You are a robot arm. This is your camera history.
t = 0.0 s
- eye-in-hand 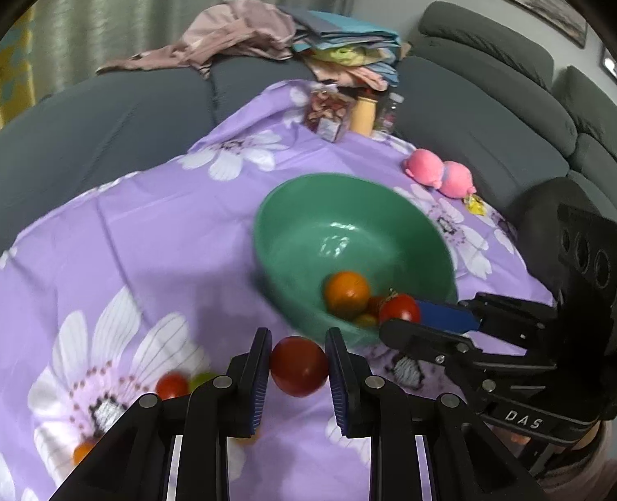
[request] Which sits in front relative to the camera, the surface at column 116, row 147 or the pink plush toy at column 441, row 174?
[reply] Going with the surface at column 116, row 147.
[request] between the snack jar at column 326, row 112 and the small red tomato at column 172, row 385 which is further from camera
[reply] Looks like the snack jar.
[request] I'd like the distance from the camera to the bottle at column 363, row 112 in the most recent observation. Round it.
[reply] That's 62 cm.
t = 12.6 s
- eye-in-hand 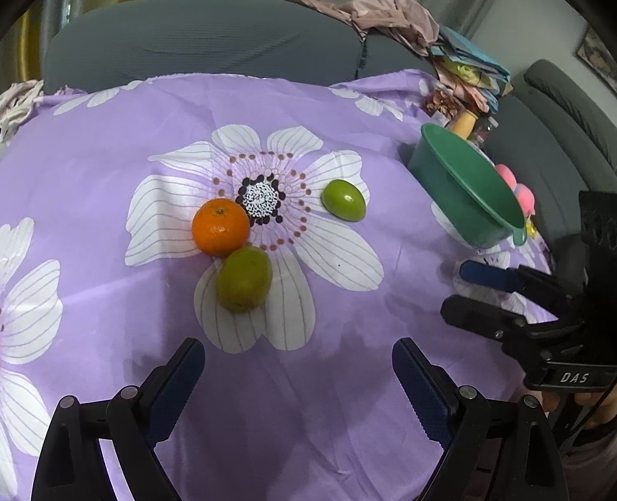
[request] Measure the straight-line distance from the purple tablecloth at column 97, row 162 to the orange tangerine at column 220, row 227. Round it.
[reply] It comes to 18 cm.
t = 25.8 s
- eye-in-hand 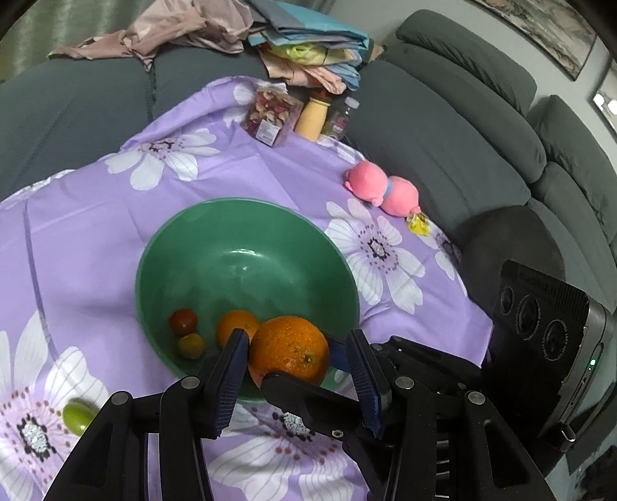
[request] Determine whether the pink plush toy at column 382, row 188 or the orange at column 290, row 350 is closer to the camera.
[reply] The orange is nearer.
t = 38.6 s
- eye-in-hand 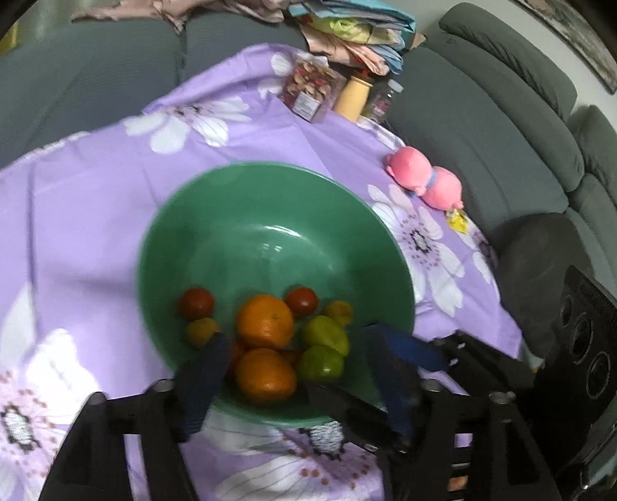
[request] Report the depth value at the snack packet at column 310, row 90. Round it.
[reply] Roughly 42 cm.
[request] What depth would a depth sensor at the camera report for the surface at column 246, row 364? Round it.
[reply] Around 14 cm.
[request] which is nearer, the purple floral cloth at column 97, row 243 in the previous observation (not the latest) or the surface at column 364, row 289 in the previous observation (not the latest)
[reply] The purple floral cloth at column 97, row 243 in the previous observation (not the latest) is in front.
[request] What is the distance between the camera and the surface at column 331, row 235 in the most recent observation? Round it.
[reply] Around 26 cm.
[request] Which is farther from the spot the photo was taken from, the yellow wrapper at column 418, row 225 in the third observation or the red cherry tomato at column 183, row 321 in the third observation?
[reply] The yellow wrapper, I'd say.
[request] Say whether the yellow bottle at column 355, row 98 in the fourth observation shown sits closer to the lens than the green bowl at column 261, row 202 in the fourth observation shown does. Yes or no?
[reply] No.
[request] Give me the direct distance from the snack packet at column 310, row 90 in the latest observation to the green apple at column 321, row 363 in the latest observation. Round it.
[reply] Somewhere around 47 cm.
